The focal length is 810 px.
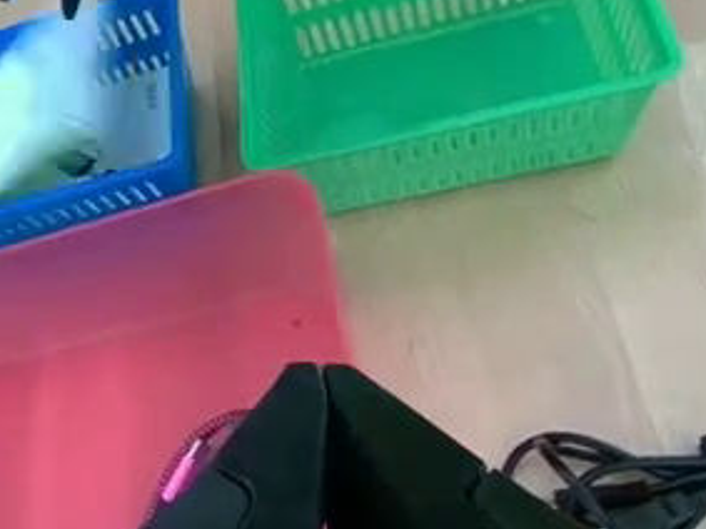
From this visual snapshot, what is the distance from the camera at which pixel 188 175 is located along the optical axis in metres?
0.334

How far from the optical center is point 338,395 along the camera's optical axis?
3.77 inches

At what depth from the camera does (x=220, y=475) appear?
0.073 m

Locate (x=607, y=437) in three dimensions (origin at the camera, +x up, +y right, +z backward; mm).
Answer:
(-58, 82, -283)

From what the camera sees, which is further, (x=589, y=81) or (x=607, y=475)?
(x=589, y=81)

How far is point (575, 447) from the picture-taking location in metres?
0.277

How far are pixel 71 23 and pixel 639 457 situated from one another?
12.08 inches

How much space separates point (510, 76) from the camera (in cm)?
36.6

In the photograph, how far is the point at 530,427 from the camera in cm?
29.0

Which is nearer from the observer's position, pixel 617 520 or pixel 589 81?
pixel 617 520

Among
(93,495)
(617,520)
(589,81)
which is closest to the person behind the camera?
(617,520)

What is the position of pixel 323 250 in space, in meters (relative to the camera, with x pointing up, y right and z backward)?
(0.005, -0.012, -0.300)

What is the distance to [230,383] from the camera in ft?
1.045

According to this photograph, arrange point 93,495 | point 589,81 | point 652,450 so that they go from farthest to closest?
1. point 589,81
2. point 93,495
3. point 652,450

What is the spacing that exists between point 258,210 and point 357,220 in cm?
6.2

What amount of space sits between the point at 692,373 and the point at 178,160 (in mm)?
201

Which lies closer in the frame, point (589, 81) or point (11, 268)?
point (11, 268)

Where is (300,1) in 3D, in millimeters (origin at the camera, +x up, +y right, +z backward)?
(118, -25, -365)

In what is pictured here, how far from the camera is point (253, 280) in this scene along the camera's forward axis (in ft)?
1.070

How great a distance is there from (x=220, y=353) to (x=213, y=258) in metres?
0.041

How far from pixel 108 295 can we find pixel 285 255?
0.076m

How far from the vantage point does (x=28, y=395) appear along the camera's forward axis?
0.333 metres

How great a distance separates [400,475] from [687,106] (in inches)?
12.09
